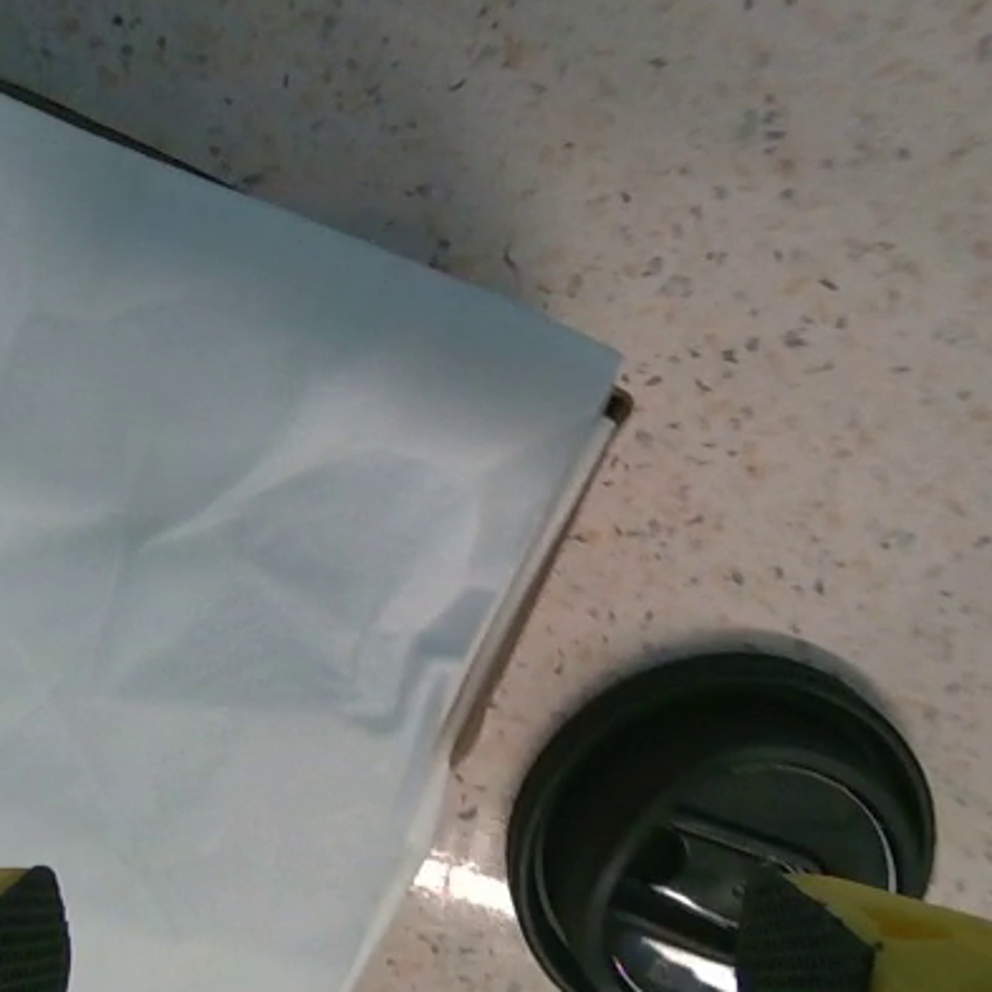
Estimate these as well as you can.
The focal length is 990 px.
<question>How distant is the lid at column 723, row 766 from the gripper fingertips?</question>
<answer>roughly 11.7 centimeters</answer>
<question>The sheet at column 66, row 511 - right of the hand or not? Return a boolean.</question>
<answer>false</answer>
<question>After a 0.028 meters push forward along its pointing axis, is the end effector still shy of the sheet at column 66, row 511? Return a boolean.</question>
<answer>true</answer>
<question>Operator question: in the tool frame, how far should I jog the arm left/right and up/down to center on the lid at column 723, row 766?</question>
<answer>right 6.2 centimeters, down 5.0 centimeters</answer>
